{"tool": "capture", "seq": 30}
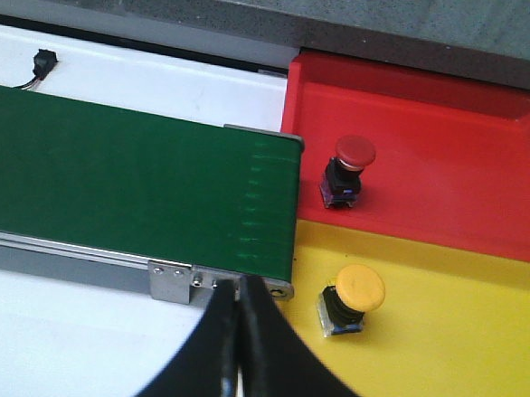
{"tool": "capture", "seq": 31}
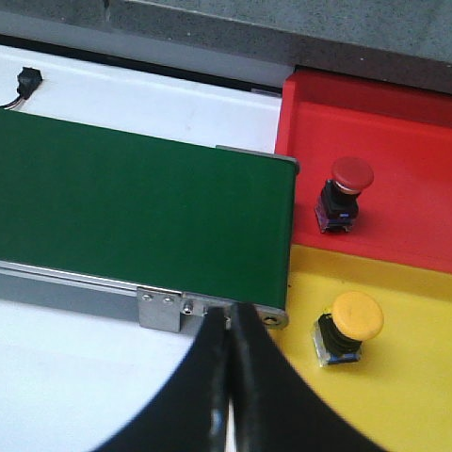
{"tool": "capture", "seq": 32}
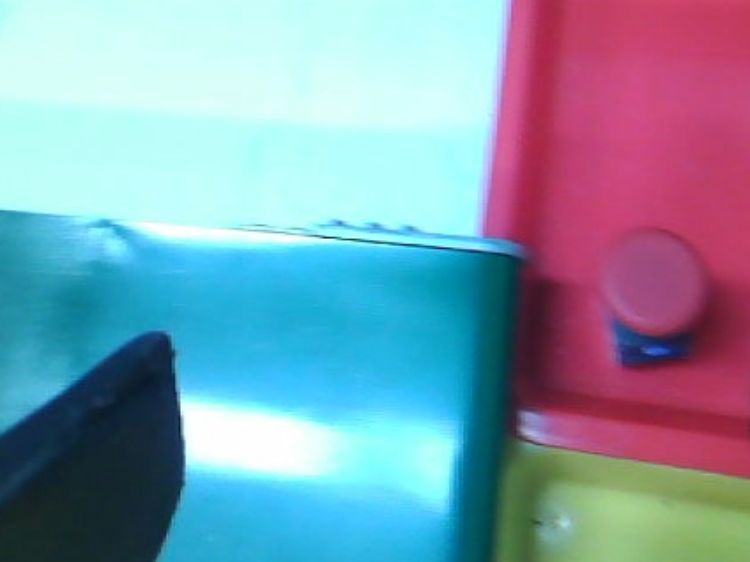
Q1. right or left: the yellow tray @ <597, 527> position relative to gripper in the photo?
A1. right

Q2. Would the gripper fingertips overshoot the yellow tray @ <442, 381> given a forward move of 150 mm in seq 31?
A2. no

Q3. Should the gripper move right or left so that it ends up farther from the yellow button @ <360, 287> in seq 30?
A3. left

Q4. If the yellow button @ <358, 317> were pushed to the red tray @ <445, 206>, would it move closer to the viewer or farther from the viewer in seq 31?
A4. farther

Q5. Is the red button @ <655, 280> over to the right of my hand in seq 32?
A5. yes

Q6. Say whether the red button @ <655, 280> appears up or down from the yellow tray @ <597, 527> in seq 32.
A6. up

